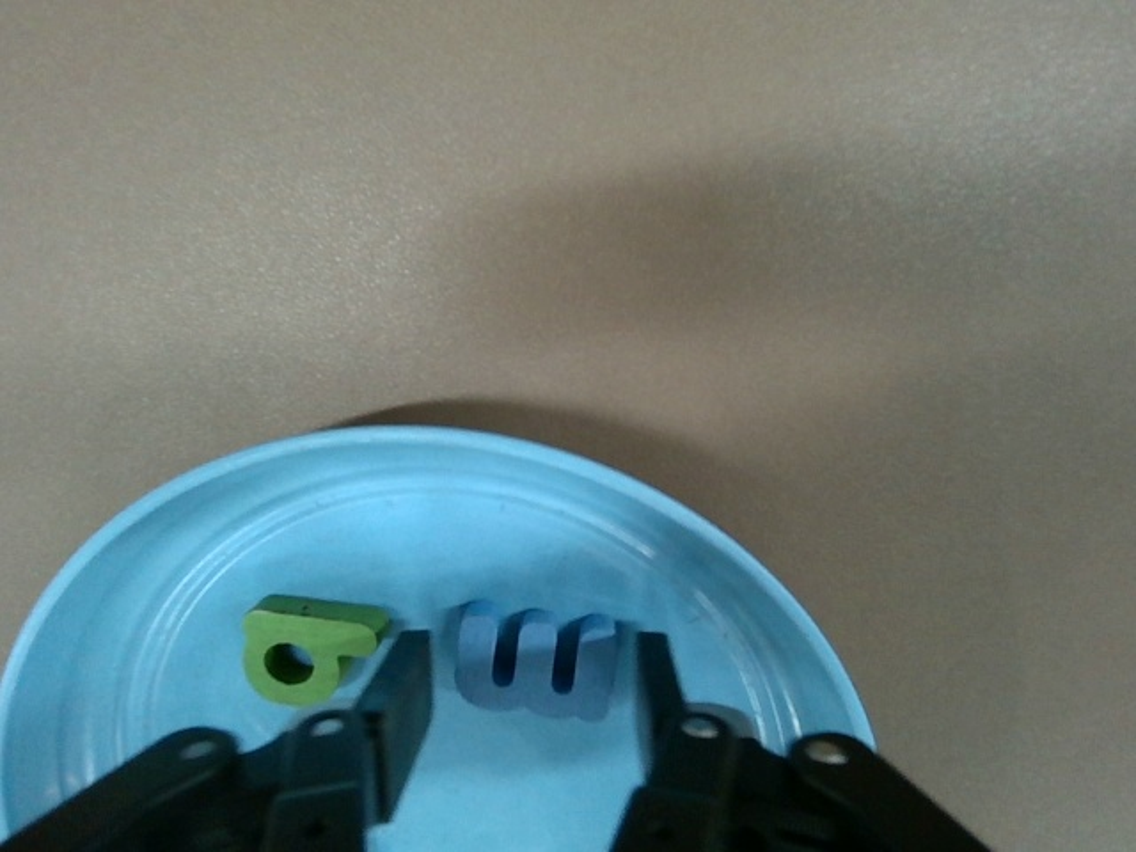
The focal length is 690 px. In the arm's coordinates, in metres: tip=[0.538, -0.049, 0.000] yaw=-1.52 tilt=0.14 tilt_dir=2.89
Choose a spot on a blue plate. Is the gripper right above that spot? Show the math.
Blue plate: pixel (416, 522)
Going straight down, the gripper lands at: (530, 693)
Error right in the image ~ -0.024 m
Error up in the image ~ 0.043 m
Image right, in the arm's axes = (cos(yaw), sin(yaw)) = (cos(-1.52), sin(-1.52)) = (0.051, -0.999)
Image up, in the arm's axes = (-sin(yaw), cos(yaw)) = (0.999, 0.051)
Move = error right * image right + error up * image up = -0.024 * (0.051, -0.999) + 0.043 * (0.999, 0.051) = (0.042, 0.026) m
Target = tip + move = (0.538, -0.049) + (0.042, 0.026) = (0.580, -0.023) m
Distance to move = sqrt(0.042**2 + 0.026**2) = 0.049 m
Lined up (within 0.02 m)? 0.049 >= 0.02, so no
